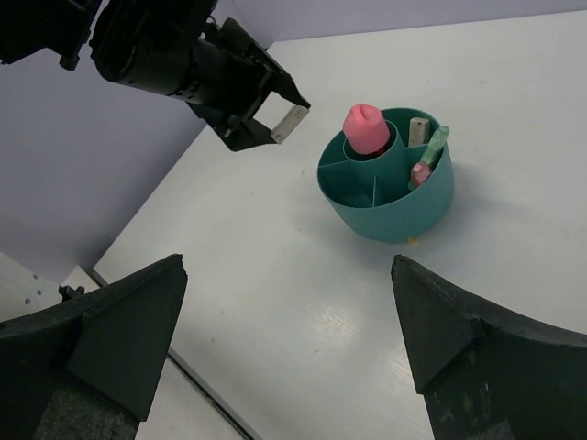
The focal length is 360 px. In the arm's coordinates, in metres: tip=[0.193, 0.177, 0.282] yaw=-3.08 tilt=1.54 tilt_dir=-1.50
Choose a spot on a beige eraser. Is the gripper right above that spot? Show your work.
Beige eraser: pixel (418, 124)
Spot straight below the gripper: (434, 394)
Error right in the picture ≈ 0.060 m (as if seen from straight overhead; perspective puts the point's pixel left of the landing spot)
Error up in the picture ≈ 0.257 m
Picture right, in the arm's axes = (cos(yaw), sin(yaw)) = (cos(-3.08), sin(-3.08)) = (-0.998, -0.062)
Picture up, in the arm's axes = (-sin(yaw), cos(yaw)) = (0.062, -0.998)
Move = error right × picture right + error up × picture up = 0.060 × (-0.998, -0.062) + 0.257 × (0.062, -0.998) = (-0.044, -0.260) m
Target = tip + move = (0.193, 0.177) + (-0.044, -0.260) = (0.149, -0.083) m
Distance to move = √((-0.044)² + (-0.260)²) = 0.264 m
Lined up (within 0.02 m)? 0.264 ≥ 0.02, so no
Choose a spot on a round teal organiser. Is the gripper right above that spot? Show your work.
Round teal organiser: pixel (358, 178)
Spot straight below the gripper: (434, 394)
Error right in the picture ≈ -0.020 m
Error up in the picture ≈ 0.216 m
Picture right, in the arm's axes = (cos(yaw), sin(yaw)) = (cos(-3.08), sin(-3.08)) = (-0.998, -0.062)
Picture up, in the arm's axes = (-sin(yaw), cos(yaw)) = (0.062, -0.998)
Move = error right × picture right + error up × picture up = -0.020 × (-0.998, -0.062) + 0.216 × (0.062, -0.998) = (0.033, -0.214) m
Target = tip + move = (0.193, 0.177) + (0.033, -0.214) = (0.226, -0.037) m
Distance to move = √(0.033² + (-0.214)²) = 0.217 m
Lined up (within 0.02 m)? 0.217 ≥ 0.02, so no
